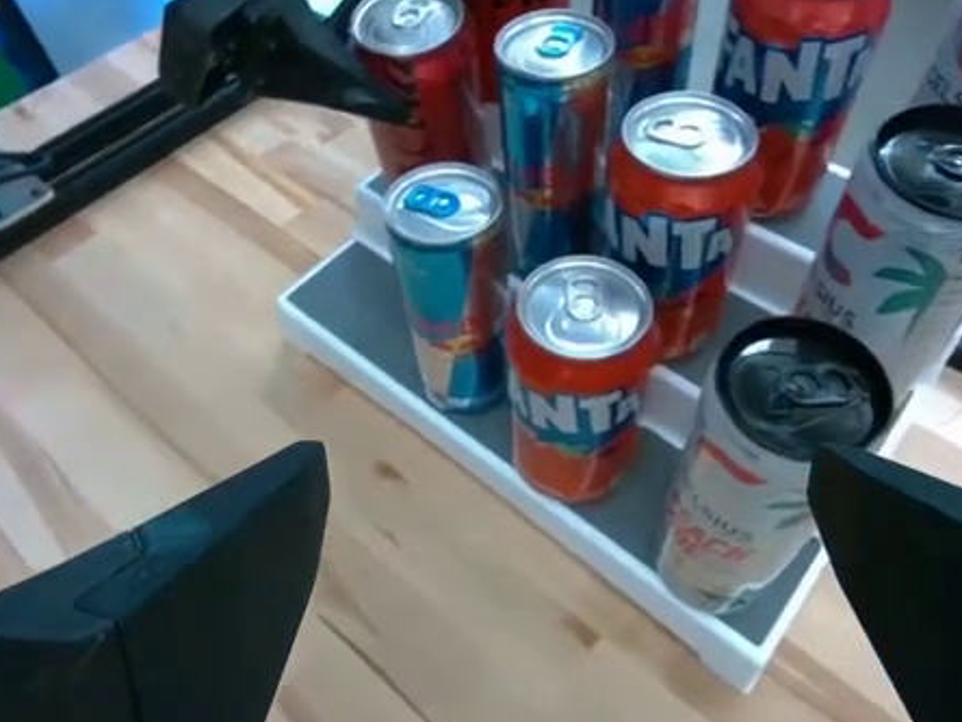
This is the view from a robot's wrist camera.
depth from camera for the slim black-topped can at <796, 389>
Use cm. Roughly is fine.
22 cm.

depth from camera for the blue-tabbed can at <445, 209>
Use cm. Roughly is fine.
30 cm.

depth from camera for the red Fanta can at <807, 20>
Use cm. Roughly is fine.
28 cm.

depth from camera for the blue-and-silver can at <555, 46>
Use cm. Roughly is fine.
31 cm.

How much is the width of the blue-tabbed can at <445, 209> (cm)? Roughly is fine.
5 cm.

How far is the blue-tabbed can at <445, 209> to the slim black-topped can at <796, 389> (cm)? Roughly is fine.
16 cm.

